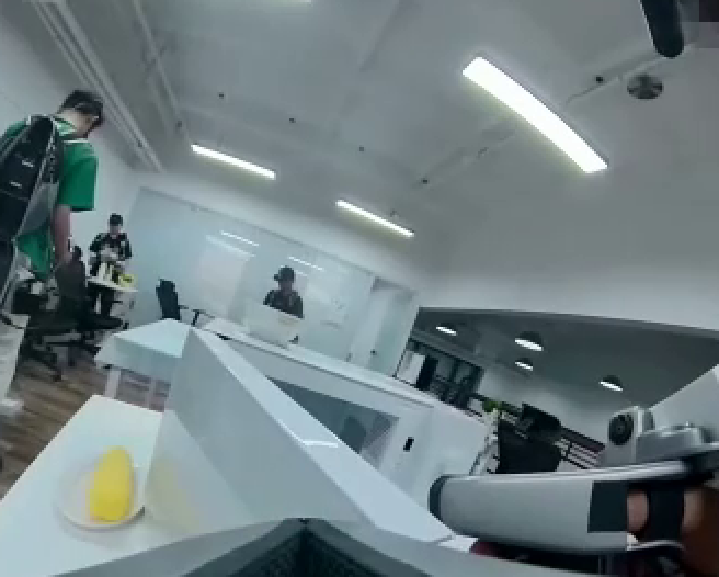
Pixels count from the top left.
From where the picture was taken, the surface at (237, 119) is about 4.767m away.
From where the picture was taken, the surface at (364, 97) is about 3.806m away.
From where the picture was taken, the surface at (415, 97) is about 3.573m away.
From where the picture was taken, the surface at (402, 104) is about 3.732m away.
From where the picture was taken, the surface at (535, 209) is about 4.295m away.
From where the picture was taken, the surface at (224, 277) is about 5.078m away.
